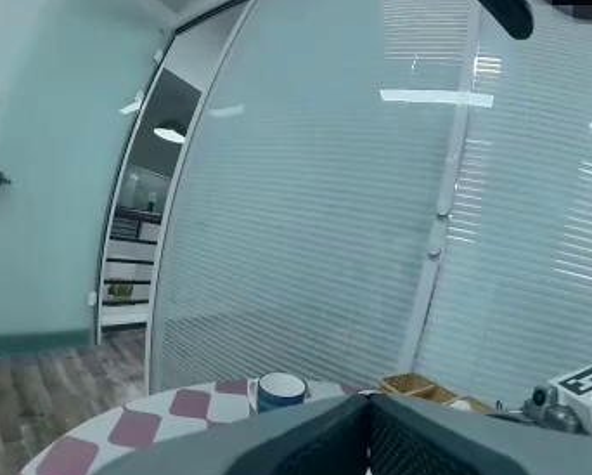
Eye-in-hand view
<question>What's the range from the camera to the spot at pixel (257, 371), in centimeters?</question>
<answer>Its depth is about 80.5 cm.</answer>
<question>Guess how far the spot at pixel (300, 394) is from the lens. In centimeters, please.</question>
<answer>Maybe 36.5 cm.</answer>
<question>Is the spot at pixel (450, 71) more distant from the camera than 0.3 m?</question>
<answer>yes</answer>
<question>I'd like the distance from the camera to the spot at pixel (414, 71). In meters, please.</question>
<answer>Around 0.666 m.</answer>
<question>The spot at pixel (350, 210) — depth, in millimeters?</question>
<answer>I'd say 705 mm.</answer>
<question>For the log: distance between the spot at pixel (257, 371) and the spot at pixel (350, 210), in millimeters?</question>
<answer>About 592 mm apart.</answer>
